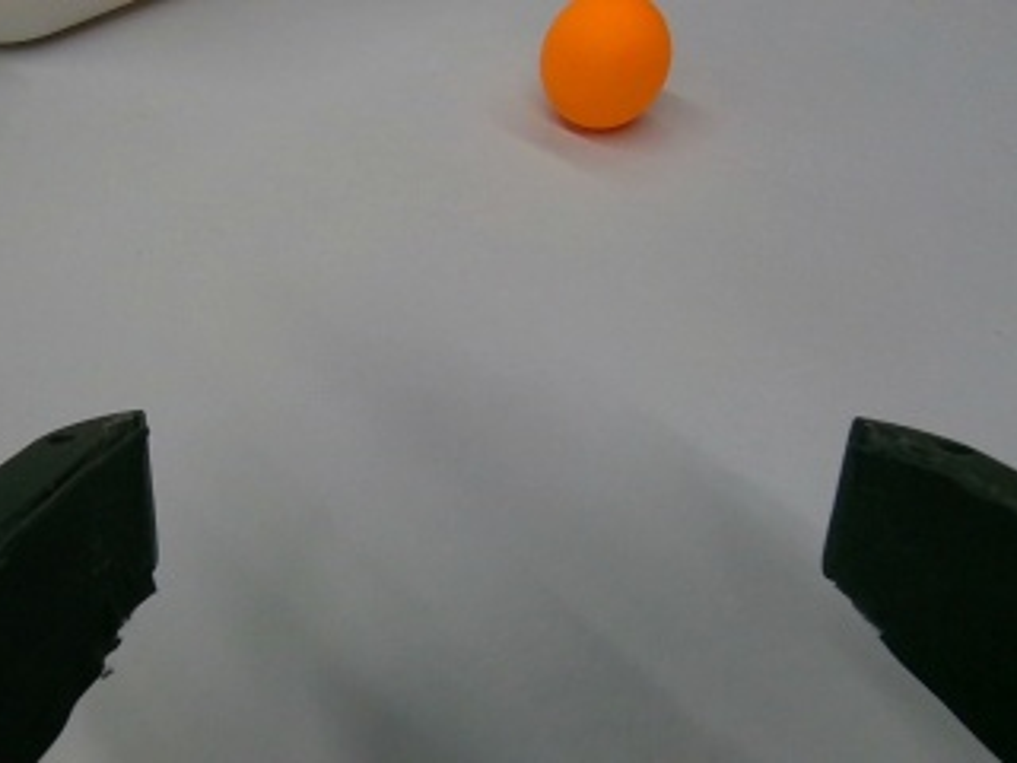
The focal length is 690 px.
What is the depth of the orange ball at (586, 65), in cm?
20.6
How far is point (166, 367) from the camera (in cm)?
17.2
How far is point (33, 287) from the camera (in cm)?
19.2
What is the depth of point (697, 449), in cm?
15.1
